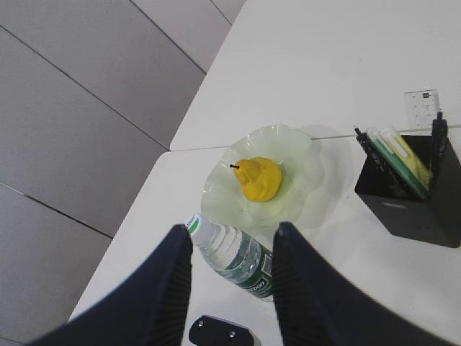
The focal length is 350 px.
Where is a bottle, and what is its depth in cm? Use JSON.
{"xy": [234, 255], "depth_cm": 40.5}
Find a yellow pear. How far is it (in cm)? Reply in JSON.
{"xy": [258, 174], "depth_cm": 55.5}
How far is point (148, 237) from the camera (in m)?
0.770
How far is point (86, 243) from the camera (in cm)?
127.7
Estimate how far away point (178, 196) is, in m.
0.783
